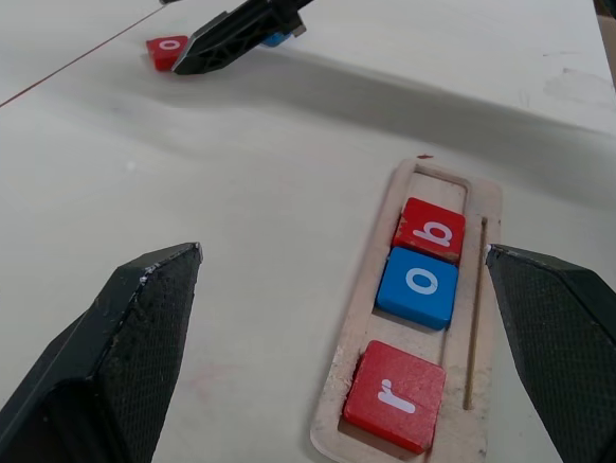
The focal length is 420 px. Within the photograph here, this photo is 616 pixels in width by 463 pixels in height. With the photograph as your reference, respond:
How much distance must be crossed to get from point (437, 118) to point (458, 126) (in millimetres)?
16

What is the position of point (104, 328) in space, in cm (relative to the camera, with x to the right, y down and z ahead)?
(-3.1, 1.5, 6.2)

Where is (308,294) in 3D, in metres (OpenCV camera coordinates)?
(0.000, 0.027, 0.183)

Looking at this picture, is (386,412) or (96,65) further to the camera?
(96,65)

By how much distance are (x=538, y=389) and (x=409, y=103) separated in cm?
24.9

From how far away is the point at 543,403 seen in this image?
0.08 metres

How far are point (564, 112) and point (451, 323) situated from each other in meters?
0.23

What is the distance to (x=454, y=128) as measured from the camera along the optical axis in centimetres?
28.1

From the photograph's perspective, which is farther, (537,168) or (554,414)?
(537,168)

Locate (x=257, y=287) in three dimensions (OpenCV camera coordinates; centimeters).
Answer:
(-2.2, 2.5, 18.2)

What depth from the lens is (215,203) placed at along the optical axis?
21.2cm

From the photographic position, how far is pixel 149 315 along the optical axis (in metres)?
0.07

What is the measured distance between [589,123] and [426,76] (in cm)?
12.7

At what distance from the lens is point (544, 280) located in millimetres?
79

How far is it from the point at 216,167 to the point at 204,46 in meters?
0.10

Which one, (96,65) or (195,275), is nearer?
(195,275)

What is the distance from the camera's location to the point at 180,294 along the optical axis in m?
0.09

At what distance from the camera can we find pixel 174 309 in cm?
8.3

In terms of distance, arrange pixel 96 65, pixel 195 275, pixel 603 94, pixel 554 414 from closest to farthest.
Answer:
1. pixel 554 414
2. pixel 195 275
3. pixel 96 65
4. pixel 603 94

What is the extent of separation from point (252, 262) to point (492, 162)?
0.17 meters

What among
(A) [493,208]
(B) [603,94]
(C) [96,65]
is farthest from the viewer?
(B) [603,94]

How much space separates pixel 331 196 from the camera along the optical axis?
225 mm

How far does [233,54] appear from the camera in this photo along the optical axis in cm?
27.9
